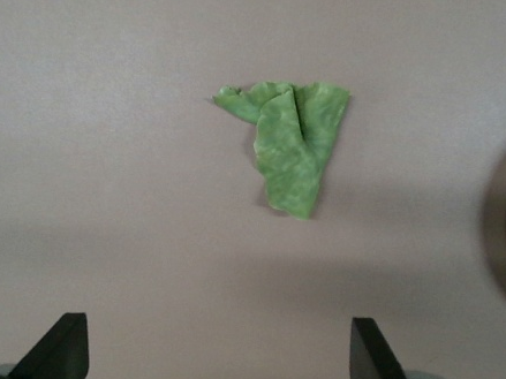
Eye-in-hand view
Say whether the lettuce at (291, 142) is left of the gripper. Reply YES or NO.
NO
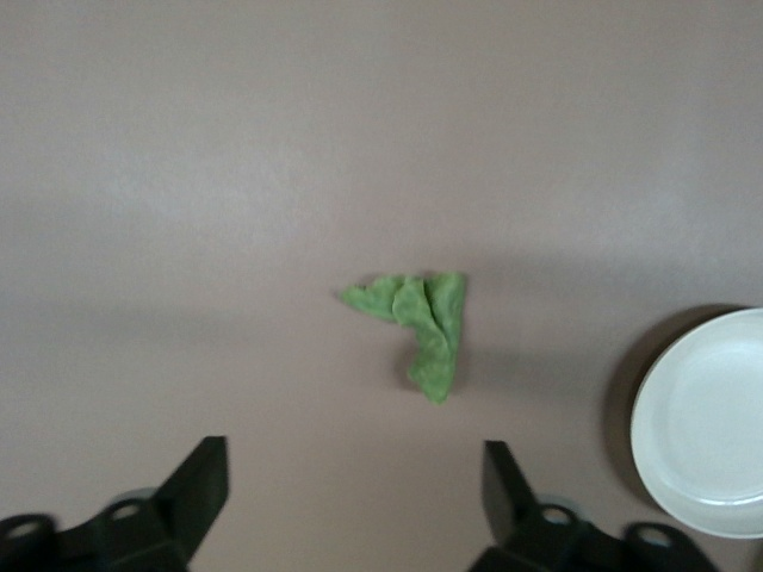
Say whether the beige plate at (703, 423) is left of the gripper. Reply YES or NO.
NO
